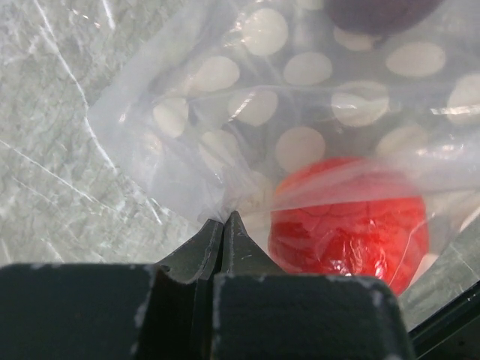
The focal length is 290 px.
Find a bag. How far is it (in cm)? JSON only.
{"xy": [328, 104], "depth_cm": 21.6}
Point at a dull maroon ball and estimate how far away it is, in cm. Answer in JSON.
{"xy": [367, 16], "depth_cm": 19.5}
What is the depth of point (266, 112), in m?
0.217
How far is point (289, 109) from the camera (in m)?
0.217
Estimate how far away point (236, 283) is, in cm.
3.3
